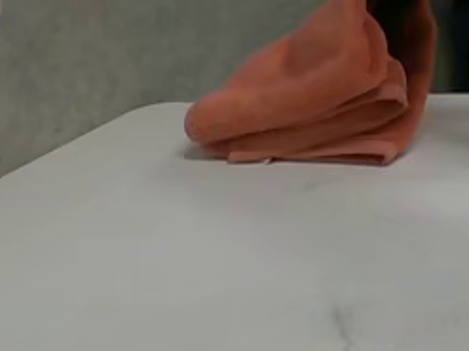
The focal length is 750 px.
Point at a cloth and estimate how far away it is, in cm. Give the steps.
Position in the image: (304, 99)
Edges: (258, 162), (432, 16)
Size in pixels = sqrt((432 - 258)**2 + (162 - 16)**2) = 227 px
Actual size ~ 19.0 cm
Distance = focal length * actual size / size in pixels = 750 * 19.0 / 227 = 62.8 cm
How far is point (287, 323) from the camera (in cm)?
43.1
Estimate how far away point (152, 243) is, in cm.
57.1
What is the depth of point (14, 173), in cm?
84.1
